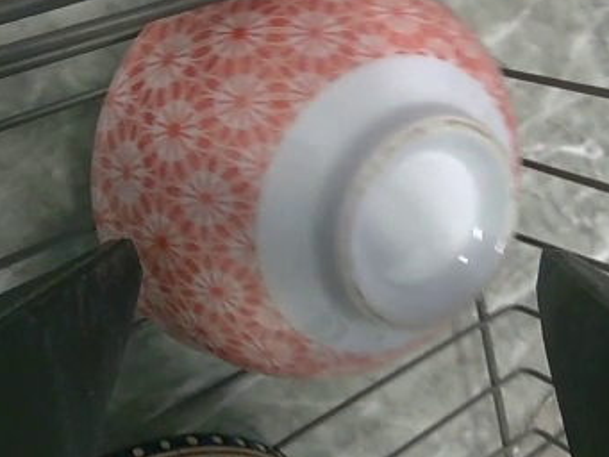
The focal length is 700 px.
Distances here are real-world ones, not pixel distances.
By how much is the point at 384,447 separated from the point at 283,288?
15.1cm

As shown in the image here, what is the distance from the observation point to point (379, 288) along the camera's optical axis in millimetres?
146

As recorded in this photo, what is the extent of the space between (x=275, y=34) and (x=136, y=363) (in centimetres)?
11.8

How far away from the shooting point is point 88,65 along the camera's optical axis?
18.6 centimetres

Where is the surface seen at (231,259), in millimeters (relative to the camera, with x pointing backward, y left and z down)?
(-145, 15, 6)

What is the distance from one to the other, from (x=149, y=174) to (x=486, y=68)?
0.268 feet

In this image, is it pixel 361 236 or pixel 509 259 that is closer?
pixel 361 236

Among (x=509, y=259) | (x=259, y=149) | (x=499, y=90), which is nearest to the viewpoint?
(x=259, y=149)

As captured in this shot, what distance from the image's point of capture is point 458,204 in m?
0.150

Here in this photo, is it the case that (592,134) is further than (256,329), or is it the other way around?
(592,134)

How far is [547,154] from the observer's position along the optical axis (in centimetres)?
27.5

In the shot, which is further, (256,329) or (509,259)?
(509,259)

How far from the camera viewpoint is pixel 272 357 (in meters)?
0.162

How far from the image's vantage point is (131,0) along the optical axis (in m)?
0.186

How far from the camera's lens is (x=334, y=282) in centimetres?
14.4

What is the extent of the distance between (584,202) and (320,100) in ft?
0.640

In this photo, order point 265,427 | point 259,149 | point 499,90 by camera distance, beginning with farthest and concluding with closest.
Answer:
point 265,427, point 499,90, point 259,149

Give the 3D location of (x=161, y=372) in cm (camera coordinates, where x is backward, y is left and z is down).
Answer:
(-22.1, 4.3, 4.3)

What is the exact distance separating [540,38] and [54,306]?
8.25 inches

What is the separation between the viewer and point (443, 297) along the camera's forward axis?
155 millimetres

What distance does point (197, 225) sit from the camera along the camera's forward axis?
144mm

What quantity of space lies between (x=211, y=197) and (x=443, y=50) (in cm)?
6.0

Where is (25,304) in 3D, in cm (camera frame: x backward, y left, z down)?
(-10.9, 4.1, 1.1)
